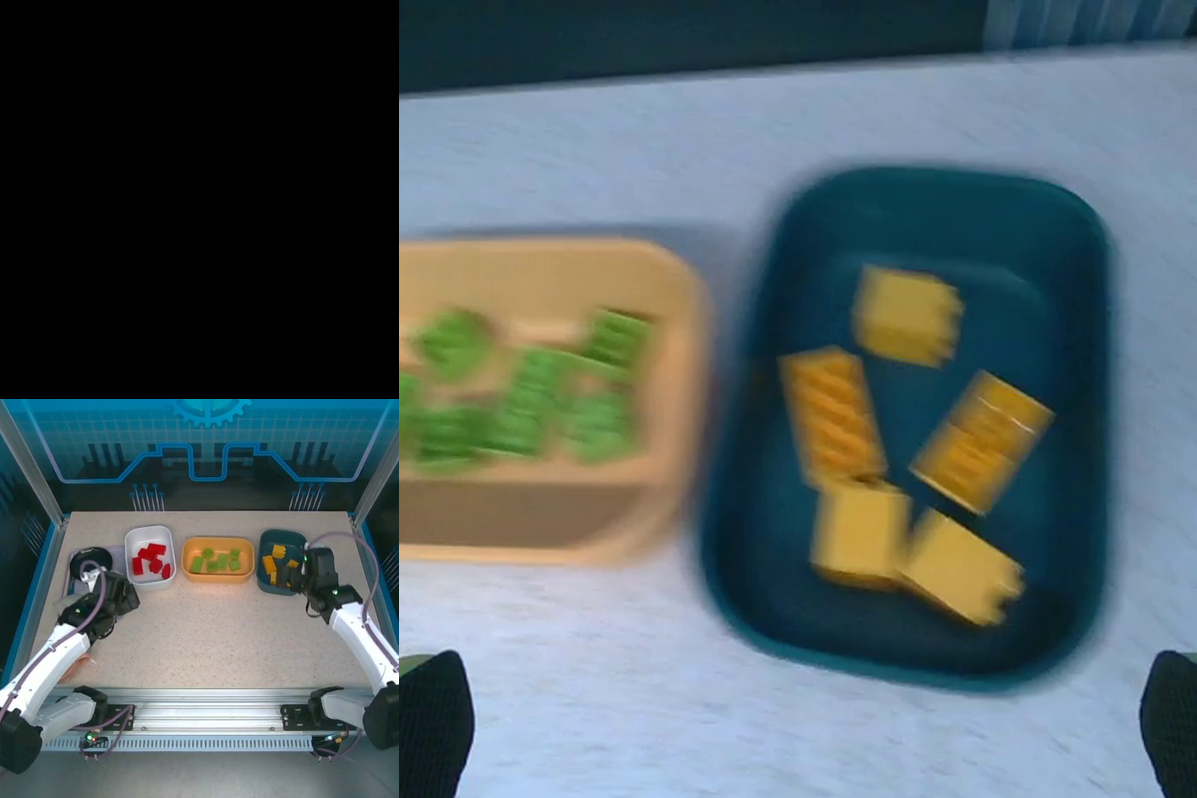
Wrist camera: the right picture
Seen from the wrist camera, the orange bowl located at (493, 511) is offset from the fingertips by 0.16m left.
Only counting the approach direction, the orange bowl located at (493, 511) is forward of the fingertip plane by 0.23m.
